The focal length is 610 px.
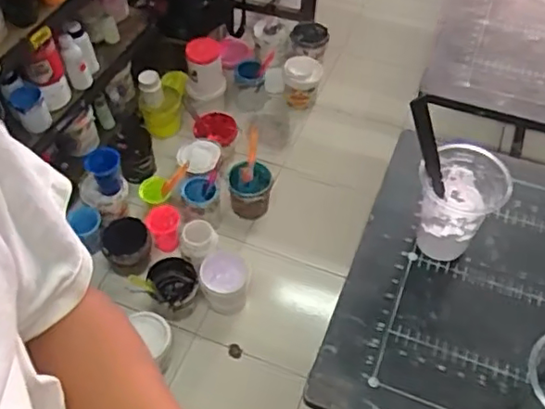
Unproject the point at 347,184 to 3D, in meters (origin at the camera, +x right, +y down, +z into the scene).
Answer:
(0.215, -0.059, 1.769)

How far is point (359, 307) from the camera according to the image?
66.9 centimetres

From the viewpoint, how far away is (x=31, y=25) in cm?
138.5

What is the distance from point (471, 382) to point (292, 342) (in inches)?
37.94

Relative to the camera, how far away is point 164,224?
1.612m

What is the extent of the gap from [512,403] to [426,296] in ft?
0.442

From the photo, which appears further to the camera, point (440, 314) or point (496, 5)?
point (496, 5)

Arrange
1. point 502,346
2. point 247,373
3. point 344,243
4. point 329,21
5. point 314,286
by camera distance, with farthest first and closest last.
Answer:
point 329,21, point 344,243, point 314,286, point 247,373, point 502,346

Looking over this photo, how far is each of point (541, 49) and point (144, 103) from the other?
46.40 inches

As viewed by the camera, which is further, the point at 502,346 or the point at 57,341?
the point at 502,346

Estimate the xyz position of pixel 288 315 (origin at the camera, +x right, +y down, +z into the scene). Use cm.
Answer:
(4.2, 29.5, 162.9)

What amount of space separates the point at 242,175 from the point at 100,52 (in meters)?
0.523

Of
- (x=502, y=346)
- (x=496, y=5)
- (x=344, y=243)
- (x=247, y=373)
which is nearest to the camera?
(x=502, y=346)

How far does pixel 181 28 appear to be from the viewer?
190.5 centimetres

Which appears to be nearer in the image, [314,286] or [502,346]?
[502,346]

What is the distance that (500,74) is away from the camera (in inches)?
35.19

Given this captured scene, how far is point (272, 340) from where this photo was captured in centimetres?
156.1

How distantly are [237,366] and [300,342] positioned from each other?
175 mm

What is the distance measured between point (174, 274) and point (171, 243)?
0.087m

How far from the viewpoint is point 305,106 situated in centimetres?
191.7

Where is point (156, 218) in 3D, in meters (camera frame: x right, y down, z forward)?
(-0.309, 0.037, 1.611)

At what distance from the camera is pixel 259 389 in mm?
1459

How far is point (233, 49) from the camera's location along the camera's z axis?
1995 millimetres
